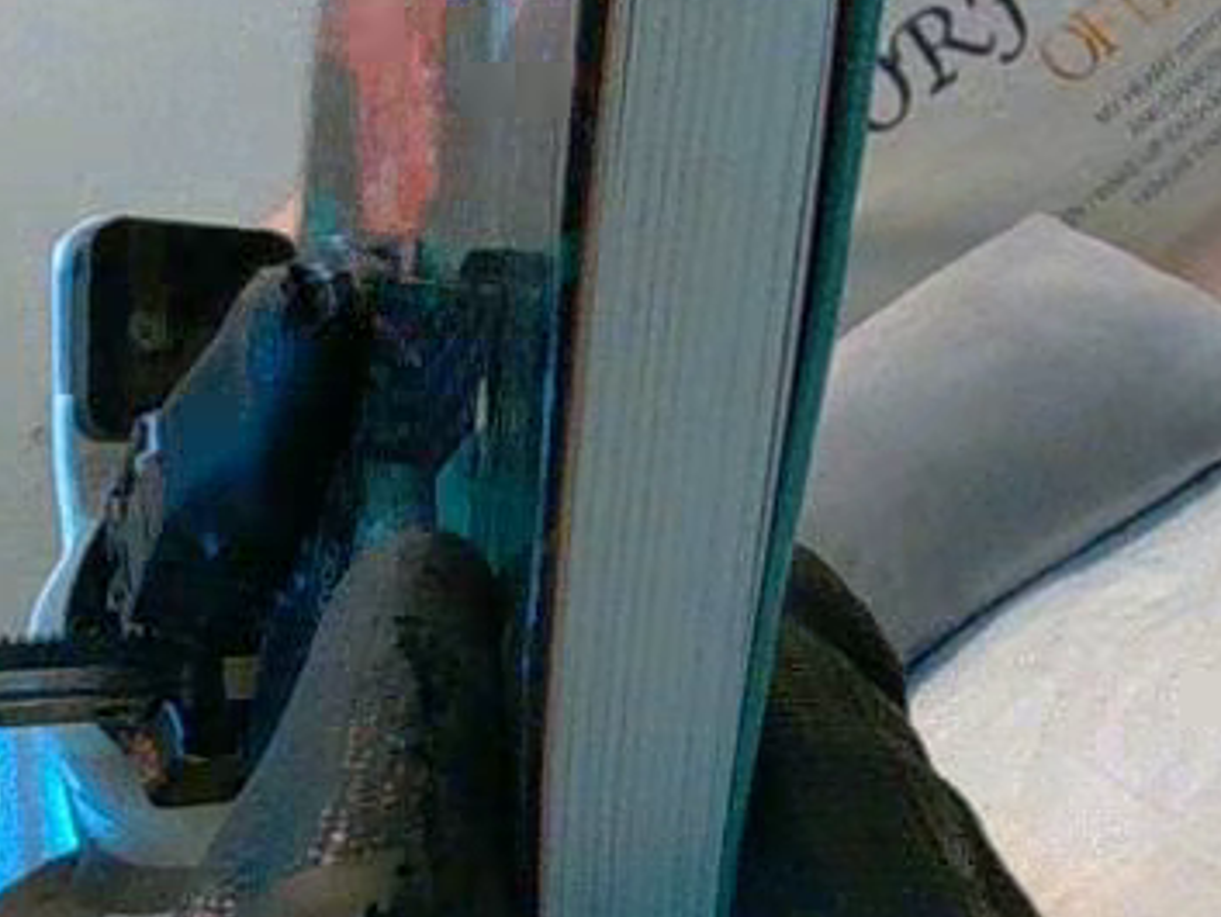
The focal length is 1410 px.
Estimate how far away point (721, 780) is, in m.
0.065
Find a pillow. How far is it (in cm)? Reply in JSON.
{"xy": [1032, 340], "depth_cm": 77.8}
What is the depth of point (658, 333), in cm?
6.3
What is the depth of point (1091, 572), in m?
0.768
